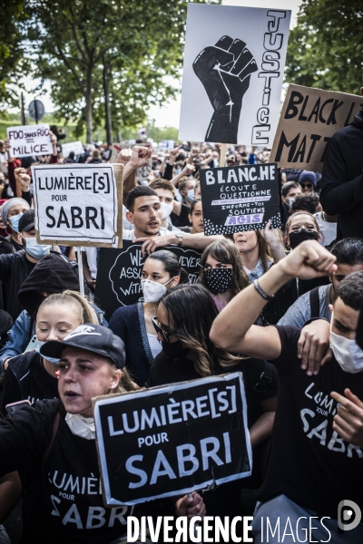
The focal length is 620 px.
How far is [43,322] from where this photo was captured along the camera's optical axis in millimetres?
3615

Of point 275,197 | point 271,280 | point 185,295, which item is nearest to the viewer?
point 271,280

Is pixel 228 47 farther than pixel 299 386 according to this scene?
Yes

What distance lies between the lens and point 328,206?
14.2 feet

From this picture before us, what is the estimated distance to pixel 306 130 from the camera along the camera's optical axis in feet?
16.6

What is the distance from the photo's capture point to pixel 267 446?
3635 millimetres

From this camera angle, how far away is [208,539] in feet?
9.87

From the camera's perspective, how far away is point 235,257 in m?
4.34

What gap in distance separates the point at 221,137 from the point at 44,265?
2233mm

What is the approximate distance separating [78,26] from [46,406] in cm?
2676

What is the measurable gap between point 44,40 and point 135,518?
2919 cm

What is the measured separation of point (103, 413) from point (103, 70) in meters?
27.7

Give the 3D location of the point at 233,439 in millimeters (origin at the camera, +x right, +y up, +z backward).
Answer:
(229, -735, -2705)

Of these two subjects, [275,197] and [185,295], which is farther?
[275,197]

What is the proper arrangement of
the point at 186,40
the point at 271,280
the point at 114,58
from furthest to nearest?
the point at 114,58 → the point at 186,40 → the point at 271,280

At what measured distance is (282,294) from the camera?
182 inches

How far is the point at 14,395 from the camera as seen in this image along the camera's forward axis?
140 inches

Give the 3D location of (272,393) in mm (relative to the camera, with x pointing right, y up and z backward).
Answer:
(526, -703, -3553)

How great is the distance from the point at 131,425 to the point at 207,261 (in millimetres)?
1990

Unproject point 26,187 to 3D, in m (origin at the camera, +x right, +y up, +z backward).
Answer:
(-2.29, 1.25, -9.12)

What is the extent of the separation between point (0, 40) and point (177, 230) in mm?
18989

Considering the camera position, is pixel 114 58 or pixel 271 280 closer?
pixel 271 280

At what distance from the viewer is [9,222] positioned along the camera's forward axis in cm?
671
